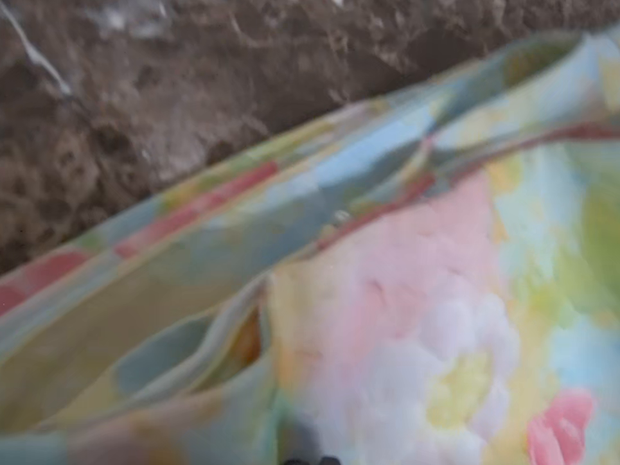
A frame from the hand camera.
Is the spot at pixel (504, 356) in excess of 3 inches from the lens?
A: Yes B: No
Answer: A
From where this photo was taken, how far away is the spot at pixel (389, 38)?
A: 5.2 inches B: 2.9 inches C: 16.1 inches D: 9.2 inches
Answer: A
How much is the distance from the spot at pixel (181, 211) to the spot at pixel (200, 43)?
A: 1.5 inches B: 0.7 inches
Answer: A
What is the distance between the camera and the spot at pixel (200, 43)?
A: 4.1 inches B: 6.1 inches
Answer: A
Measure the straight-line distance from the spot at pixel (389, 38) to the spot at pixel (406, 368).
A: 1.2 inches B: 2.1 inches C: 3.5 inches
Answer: C
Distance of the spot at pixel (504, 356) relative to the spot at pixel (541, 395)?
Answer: 0.7 inches
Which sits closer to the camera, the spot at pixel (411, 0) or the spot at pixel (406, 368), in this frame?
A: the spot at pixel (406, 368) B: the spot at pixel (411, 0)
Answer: A
